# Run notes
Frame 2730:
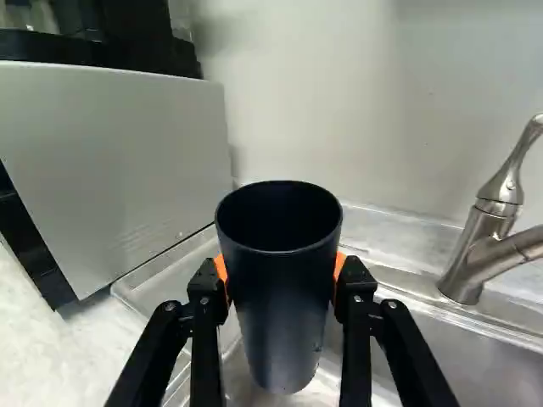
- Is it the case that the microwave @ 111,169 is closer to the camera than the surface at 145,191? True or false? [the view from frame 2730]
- True.
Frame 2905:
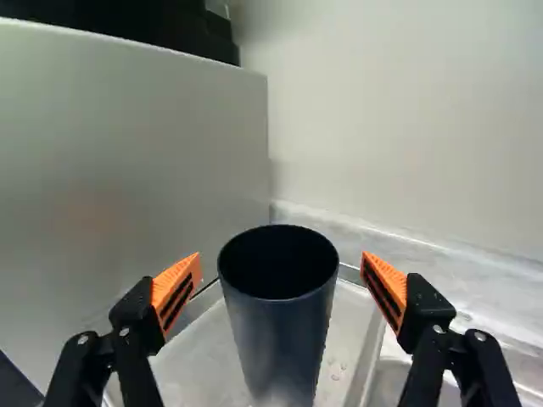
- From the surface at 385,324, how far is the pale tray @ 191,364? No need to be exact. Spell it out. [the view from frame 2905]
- Twenty-four centimetres.
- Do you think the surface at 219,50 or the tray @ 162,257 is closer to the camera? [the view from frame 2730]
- The tray @ 162,257.
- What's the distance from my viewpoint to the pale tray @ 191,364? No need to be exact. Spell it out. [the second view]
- Twenty-three centimetres.
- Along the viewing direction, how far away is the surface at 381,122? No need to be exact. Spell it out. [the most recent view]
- Thirty-one centimetres.
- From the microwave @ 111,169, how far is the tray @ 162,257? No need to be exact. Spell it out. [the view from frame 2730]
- Eighteen centimetres.
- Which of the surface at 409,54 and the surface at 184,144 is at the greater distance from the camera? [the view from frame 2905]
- The surface at 409,54.
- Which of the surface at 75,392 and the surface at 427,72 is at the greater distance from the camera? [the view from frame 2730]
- The surface at 427,72.
